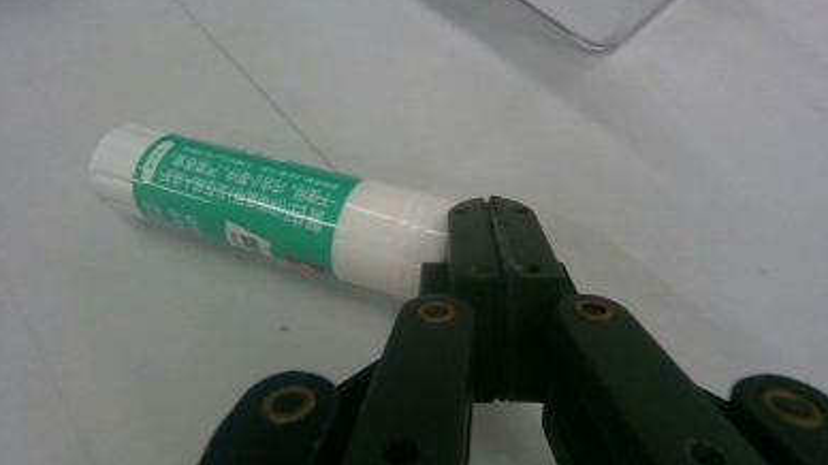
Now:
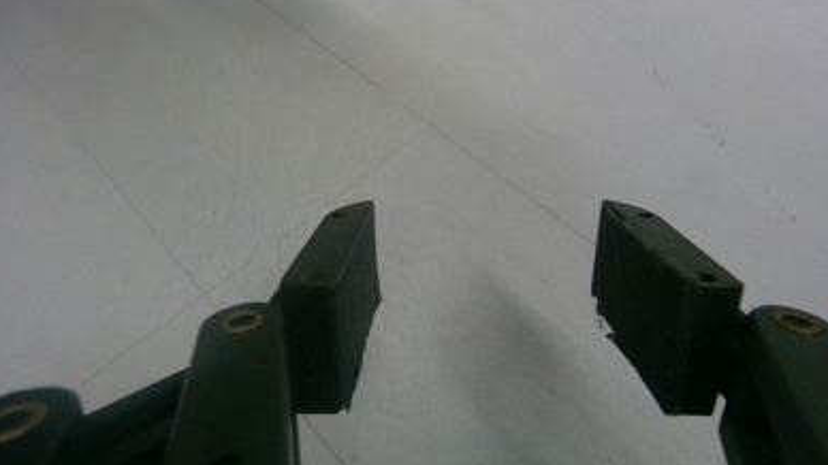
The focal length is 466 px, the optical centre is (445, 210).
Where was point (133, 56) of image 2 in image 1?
[161, 287]
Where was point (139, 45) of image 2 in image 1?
[169, 264]
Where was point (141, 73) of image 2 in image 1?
[173, 325]
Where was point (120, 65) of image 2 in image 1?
[145, 305]
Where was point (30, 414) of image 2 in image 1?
on the gripper
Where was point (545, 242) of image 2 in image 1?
out of view
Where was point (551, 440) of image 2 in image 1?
out of view
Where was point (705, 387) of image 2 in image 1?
on the gripper
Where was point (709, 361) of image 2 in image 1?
on the gripper
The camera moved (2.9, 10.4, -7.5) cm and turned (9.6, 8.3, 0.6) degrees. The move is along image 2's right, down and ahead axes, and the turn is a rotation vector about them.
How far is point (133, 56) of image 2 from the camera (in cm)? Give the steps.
Same point in image 1: (161, 287)
Lens distortion: small
Without the rotation = (161, 287) rotated by (-9.6, -8.3, -0.6) degrees = (43, 388)
Disparity in y = 388 − 56 = 332 px
Pixels from centre = 388 − 210 = 178 px
Depth = (focal length × move down − pixels from centre × move ahead) / disparity = (466 × 10.4 − 178 × (-7.5)) / 332 = (4846.4 − (-1335)) / 332 = 6181.4 / 332 = 18.6 cm
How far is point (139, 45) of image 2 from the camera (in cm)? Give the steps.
Same point in image 1: (169, 264)
Lens distortion: small
Without the rotation = (169, 264) rotated by (-9.6, -8.3, -0.6) degrees = (56, 360)
Disparity in y = 360 − 45 = 315 px
Pixels from centre = 360 − 210 = 150 px
Depth = (focal length × move down − pixels from centre × move ahead) / disparity = (466 × 10.4 − 150 × (-7.5)) / 315 = (4846.4 − (-1125)) / 315 = 5971.4 / 315 = 19.0 cm
